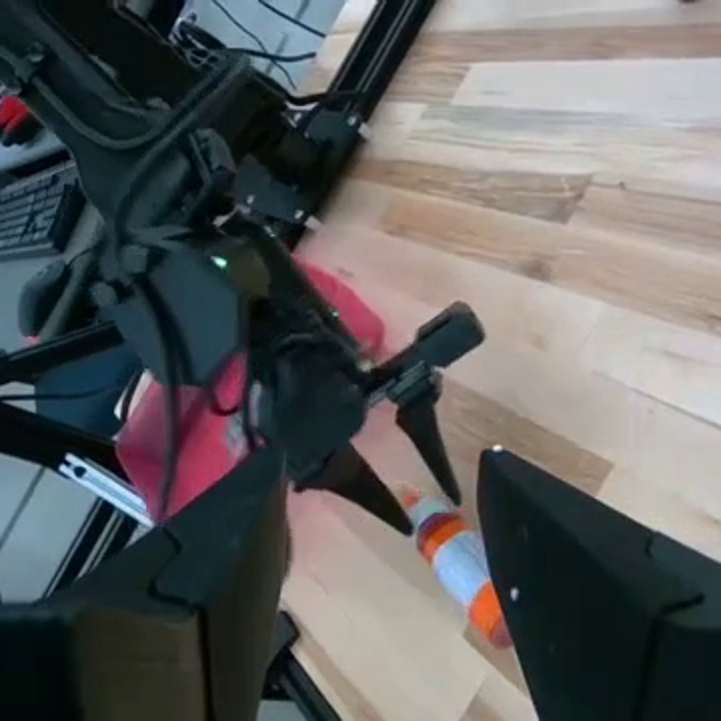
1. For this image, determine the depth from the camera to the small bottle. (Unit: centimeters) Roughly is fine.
38 cm
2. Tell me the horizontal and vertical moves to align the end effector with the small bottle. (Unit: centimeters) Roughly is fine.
right: 6 cm / down: 17 cm
